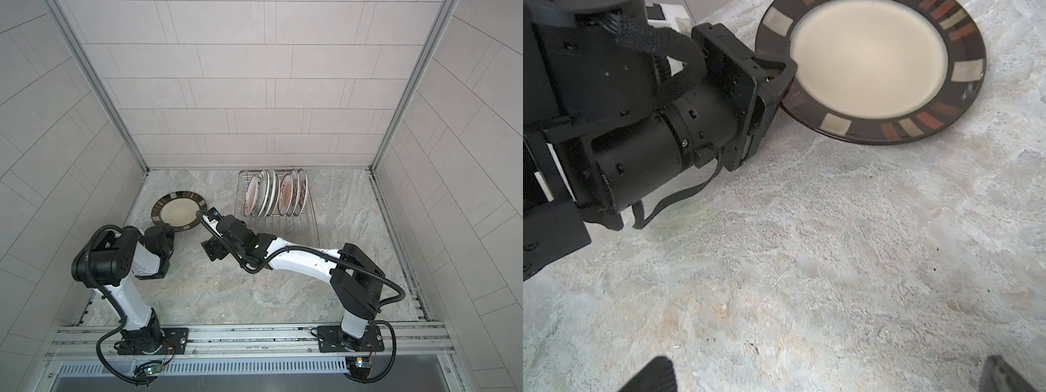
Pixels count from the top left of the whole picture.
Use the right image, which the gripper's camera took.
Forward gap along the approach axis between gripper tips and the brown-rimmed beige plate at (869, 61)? That'd be 319 millimeters.
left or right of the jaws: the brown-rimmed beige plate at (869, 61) right
